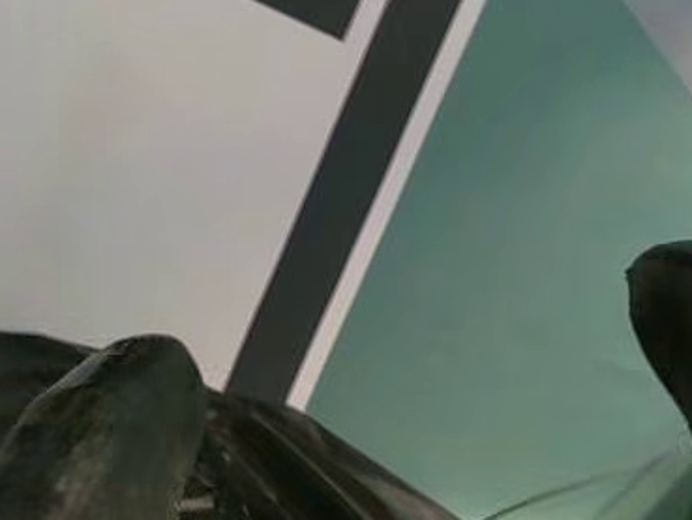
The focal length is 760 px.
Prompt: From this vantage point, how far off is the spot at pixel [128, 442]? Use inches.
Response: 3.0in

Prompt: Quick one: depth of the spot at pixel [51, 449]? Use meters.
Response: 0.070m

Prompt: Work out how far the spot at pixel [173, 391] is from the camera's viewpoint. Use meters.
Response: 0.090m

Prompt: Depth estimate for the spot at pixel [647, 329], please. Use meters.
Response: 0.093m

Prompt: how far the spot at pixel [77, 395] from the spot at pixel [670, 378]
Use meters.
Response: 0.068m

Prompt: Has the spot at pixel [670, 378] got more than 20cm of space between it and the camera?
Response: No

